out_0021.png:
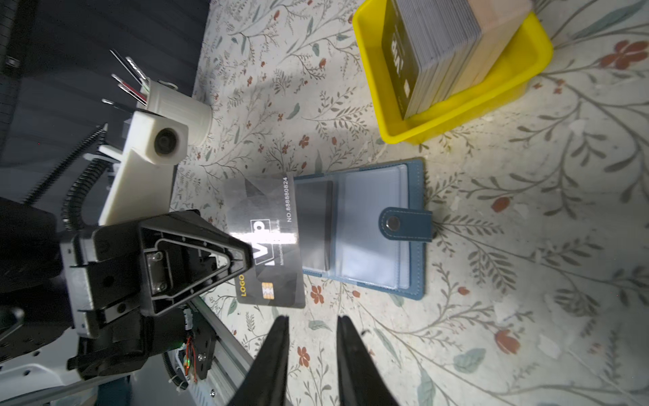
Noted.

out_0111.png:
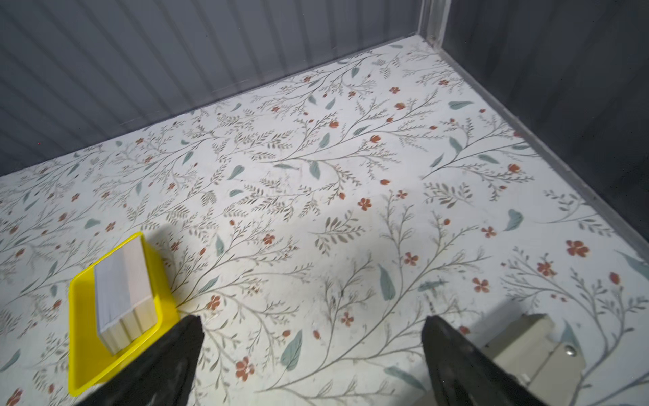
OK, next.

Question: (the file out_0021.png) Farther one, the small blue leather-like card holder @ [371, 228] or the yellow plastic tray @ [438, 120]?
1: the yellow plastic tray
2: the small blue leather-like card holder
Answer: 2: the small blue leather-like card holder

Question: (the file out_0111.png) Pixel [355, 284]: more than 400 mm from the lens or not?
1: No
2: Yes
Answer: 1: No

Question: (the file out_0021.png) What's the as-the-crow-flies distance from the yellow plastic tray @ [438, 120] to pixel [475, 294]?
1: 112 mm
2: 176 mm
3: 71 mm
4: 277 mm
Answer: 1: 112 mm

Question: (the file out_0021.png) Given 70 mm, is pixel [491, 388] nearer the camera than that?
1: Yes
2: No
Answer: 2: No

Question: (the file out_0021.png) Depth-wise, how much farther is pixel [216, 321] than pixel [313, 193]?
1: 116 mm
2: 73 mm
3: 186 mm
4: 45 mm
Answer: 1: 116 mm

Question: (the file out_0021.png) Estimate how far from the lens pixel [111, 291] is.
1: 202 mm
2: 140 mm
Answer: 2: 140 mm

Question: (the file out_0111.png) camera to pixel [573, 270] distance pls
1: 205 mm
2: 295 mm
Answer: 1: 205 mm

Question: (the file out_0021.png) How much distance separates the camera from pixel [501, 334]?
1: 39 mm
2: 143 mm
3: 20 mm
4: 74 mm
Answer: 2: 143 mm

